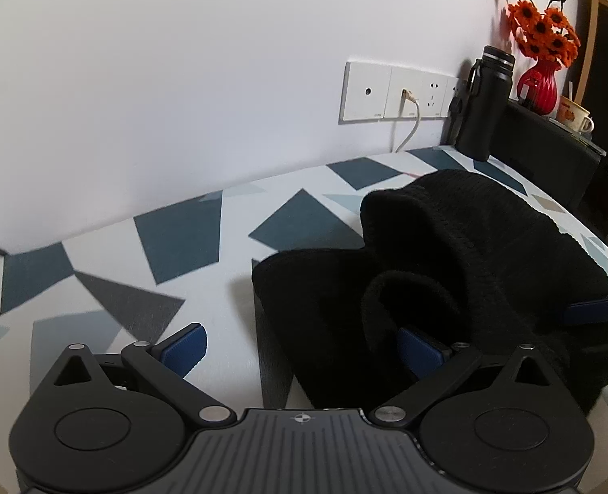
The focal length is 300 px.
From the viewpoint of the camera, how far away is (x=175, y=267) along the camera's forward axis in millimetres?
255

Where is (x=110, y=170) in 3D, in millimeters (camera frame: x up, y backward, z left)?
(83, -267, 207)

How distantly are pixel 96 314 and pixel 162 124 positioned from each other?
20.1 centimetres

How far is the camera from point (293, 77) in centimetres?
32.7

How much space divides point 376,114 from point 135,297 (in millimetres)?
417

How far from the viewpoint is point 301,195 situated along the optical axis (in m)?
0.362

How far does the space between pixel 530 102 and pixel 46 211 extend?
921 millimetres

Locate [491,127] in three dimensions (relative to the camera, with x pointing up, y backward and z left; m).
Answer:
(0.249, -0.497, -0.387)

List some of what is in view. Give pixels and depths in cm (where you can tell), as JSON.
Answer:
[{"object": "black knit garment", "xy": [482, 262]}, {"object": "black bottle", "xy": [486, 105], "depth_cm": 47.1}, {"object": "mug", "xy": [574, 115]}, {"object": "patterned table", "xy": [179, 238], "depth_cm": 28.4}]

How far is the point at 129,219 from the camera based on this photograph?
0.300 m

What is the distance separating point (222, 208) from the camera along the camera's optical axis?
0.329 m

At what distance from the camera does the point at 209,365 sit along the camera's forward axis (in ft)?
0.622

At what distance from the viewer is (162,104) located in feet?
0.856

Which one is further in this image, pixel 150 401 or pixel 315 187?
pixel 315 187

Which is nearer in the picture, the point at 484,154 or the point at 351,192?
the point at 351,192

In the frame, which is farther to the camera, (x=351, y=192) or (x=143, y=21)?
(x=351, y=192)

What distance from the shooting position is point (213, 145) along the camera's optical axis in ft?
1.071

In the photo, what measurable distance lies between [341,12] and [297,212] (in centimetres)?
26.9
